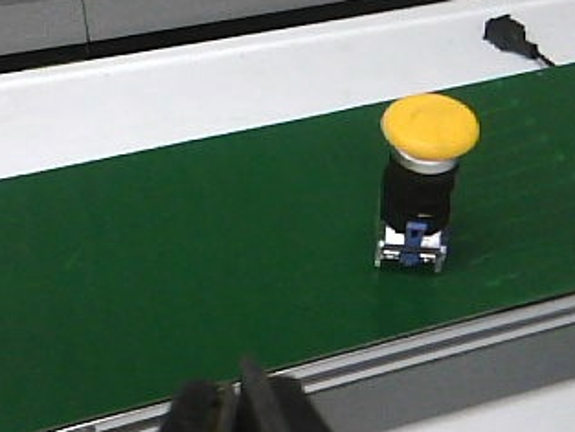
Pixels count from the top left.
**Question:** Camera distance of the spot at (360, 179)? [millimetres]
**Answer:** approximately 446 millimetres

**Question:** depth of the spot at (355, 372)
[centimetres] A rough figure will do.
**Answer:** approximately 38 centimetres

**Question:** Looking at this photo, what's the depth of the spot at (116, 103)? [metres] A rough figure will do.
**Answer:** approximately 0.59 metres

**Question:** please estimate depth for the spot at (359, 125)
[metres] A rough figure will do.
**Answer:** approximately 0.47 metres

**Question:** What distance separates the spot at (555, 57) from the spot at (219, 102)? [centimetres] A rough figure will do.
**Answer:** approximately 24 centimetres

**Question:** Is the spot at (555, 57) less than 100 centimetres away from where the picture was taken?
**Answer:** yes

